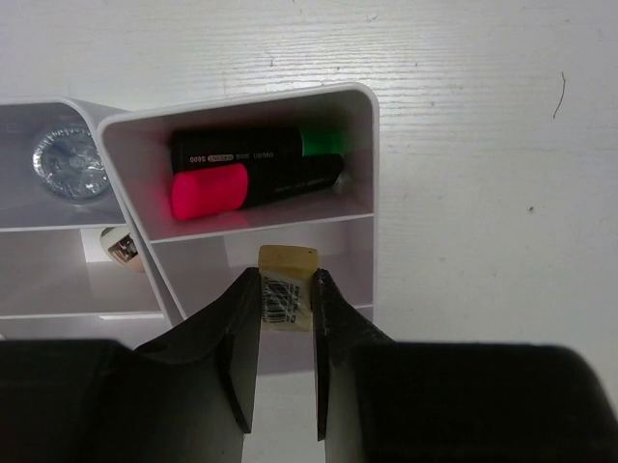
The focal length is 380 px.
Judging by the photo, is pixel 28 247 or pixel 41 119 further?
pixel 28 247

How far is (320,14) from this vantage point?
0.777 feet

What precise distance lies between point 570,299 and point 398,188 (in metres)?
0.157

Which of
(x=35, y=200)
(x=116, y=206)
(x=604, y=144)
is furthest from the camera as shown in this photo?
(x=604, y=144)

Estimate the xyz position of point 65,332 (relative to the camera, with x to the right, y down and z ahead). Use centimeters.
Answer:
(-15.7, 6.5, 24.9)

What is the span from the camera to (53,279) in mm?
233

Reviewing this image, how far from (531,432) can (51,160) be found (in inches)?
6.52

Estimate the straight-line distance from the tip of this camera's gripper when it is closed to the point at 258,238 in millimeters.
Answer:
124

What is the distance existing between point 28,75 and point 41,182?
6.31 inches

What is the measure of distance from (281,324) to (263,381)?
6.80 inches

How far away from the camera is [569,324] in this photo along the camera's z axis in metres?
0.285

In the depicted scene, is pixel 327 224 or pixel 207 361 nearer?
pixel 207 361

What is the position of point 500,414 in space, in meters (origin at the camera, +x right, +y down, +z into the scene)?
(0.016, 0.014, 0.030)

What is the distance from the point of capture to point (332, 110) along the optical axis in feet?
0.557

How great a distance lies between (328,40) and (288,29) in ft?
0.087

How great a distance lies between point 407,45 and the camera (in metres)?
0.240

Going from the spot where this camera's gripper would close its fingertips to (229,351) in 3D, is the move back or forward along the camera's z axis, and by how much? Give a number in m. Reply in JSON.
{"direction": "back", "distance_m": 0.065}

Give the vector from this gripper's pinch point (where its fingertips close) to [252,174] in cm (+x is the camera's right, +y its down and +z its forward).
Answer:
(-2.0, -4.8, 4.3)

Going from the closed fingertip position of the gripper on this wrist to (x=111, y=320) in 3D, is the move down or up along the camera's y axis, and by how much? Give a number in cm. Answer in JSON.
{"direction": "down", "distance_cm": 4.9}

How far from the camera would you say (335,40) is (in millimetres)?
240

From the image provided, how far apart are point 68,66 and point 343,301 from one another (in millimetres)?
252

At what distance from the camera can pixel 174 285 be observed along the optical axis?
6.92 inches

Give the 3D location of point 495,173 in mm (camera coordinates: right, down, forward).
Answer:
(134, -43, 259)

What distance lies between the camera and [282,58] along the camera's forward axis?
0.243m

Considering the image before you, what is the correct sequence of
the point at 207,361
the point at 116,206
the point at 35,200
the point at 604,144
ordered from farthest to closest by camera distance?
the point at 604,144
the point at 35,200
the point at 116,206
the point at 207,361

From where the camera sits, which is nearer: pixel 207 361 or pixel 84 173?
pixel 207 361

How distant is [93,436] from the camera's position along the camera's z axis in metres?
0.038
